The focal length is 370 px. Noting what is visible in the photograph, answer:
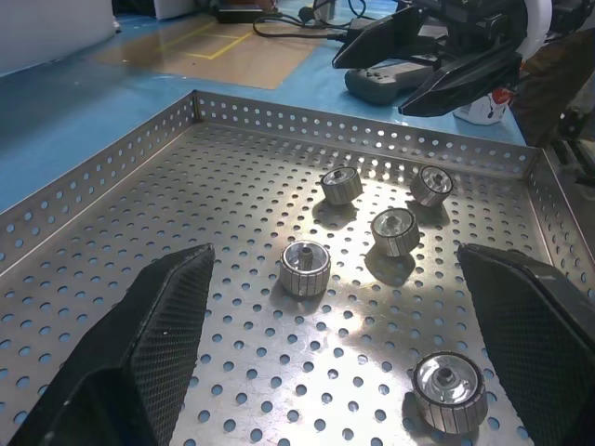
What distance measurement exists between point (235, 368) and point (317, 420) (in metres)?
0.056

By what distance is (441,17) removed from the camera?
0.272 m

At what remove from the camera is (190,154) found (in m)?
0.397

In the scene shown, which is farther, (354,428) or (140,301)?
(354,428)

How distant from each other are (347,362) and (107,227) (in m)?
0.222

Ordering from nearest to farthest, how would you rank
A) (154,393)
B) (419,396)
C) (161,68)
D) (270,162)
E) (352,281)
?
(154,393) → (419,396) → (352,281) → (270,162) → (161,68)

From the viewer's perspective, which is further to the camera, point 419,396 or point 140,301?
point 419,396

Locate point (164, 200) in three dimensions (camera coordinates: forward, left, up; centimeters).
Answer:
(33.5, 12.6, 2.1)

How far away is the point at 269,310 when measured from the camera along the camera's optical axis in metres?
0.251

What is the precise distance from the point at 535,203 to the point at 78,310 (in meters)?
0.389

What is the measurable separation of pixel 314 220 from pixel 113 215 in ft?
0.573

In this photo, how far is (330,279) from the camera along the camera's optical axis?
0.902 ft

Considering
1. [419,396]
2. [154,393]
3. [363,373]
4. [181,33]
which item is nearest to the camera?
[154,393]

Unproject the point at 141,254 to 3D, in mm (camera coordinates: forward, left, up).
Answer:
(285, 125, -24)

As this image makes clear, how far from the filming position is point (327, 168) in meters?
0.387

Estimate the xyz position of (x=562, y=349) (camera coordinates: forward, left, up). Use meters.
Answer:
(0.063, -0.045, -0.022)

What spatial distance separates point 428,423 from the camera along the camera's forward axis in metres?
0.198

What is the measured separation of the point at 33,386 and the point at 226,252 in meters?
0.149

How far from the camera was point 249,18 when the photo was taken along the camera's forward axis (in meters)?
0.876

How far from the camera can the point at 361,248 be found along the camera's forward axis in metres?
0.302

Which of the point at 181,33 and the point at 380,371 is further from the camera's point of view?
the point at 181,33

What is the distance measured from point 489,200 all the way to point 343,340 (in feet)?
0.703

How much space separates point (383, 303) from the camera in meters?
0.259
